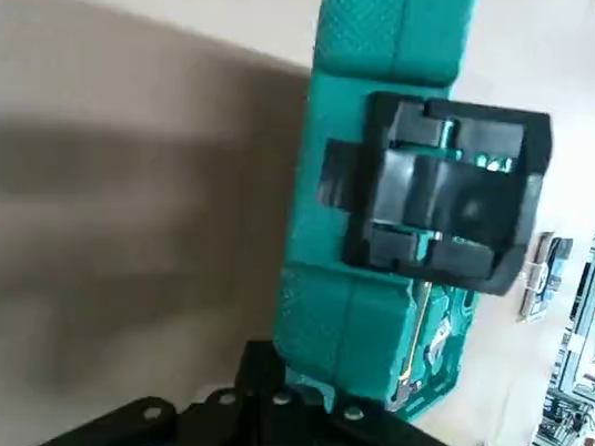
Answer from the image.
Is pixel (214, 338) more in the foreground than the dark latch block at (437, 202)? nope
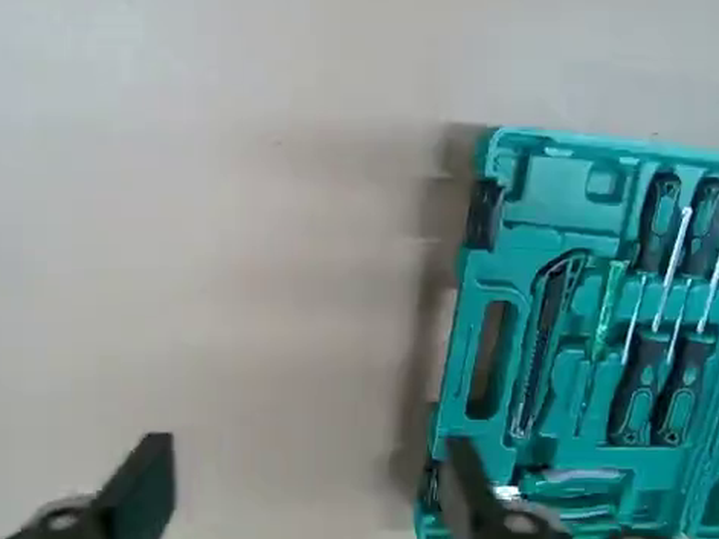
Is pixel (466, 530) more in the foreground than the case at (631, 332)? yep
